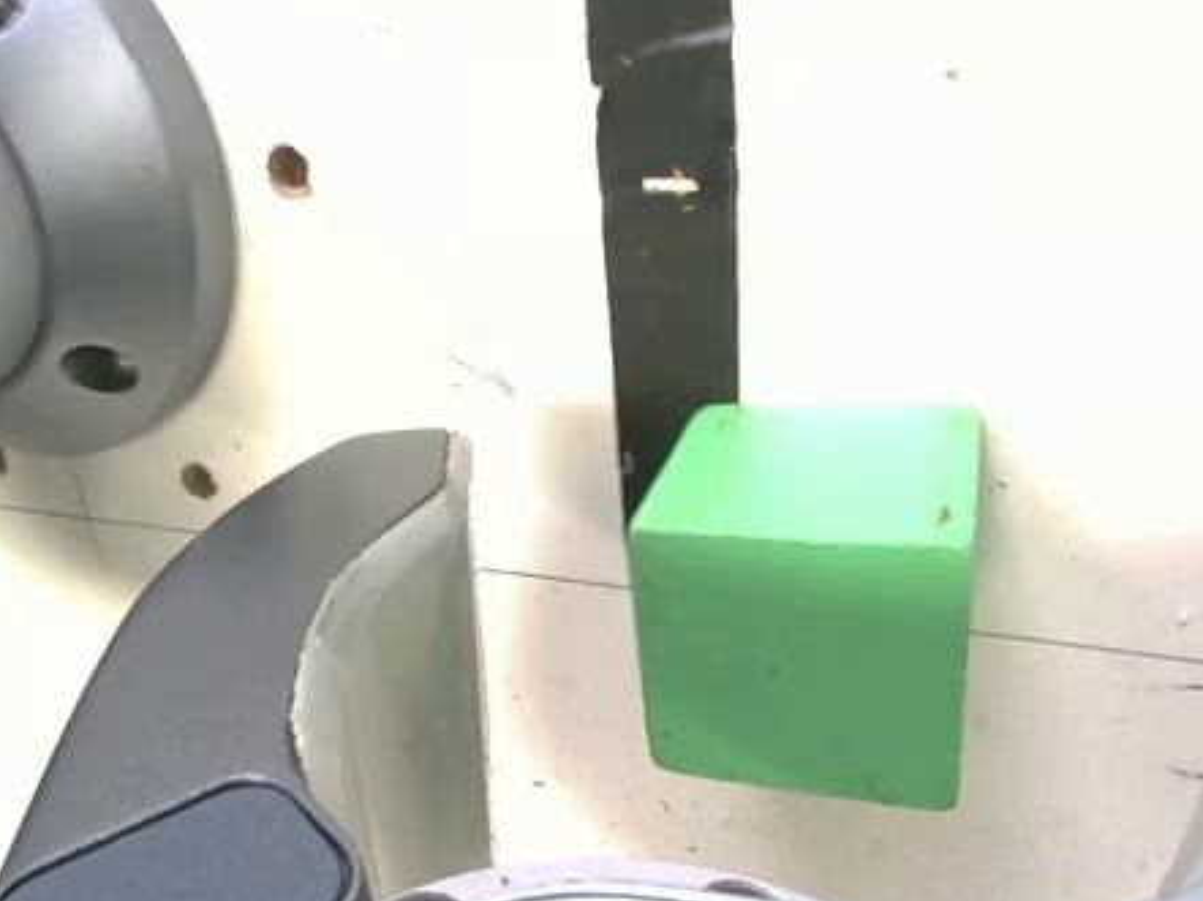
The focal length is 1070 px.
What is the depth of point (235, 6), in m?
0.161
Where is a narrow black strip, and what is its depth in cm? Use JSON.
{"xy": [665, 159], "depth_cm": 14.7}
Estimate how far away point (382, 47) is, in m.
0.155
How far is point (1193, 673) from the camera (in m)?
0.153
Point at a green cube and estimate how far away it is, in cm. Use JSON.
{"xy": [809, 600], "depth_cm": 12.6}
